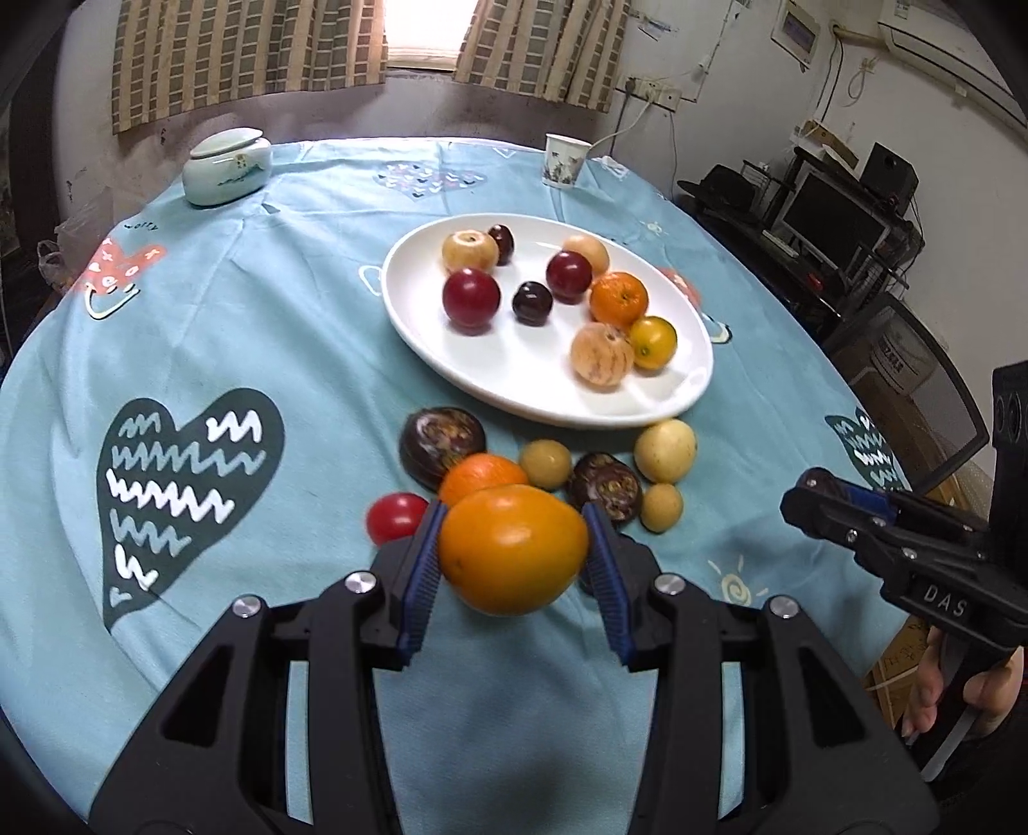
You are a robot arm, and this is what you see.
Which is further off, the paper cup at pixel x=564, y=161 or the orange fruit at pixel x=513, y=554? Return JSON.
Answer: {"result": "paper cup"}
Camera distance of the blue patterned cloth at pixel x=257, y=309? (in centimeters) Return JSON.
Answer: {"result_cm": 24.9}
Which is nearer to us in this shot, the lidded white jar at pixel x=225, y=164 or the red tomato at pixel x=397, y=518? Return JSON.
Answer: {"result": "red tomato"}
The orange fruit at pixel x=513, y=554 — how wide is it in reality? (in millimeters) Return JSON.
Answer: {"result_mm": 38}
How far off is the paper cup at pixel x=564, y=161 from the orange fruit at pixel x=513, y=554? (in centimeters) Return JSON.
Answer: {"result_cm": 59.8}
